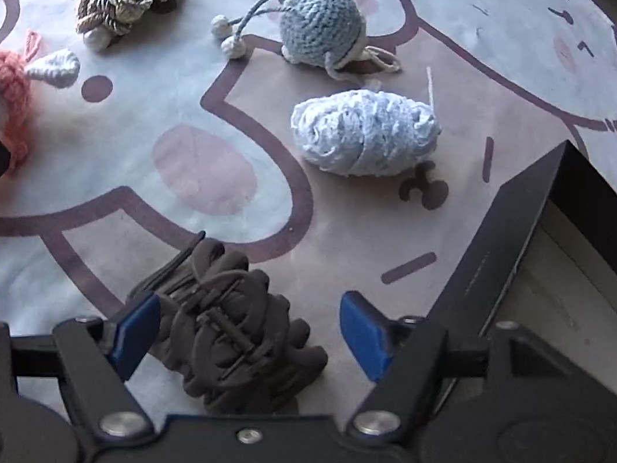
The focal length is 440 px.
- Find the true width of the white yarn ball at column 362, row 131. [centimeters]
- 4.5 cm.
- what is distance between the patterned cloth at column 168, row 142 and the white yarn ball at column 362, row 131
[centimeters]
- 10.7 cm.
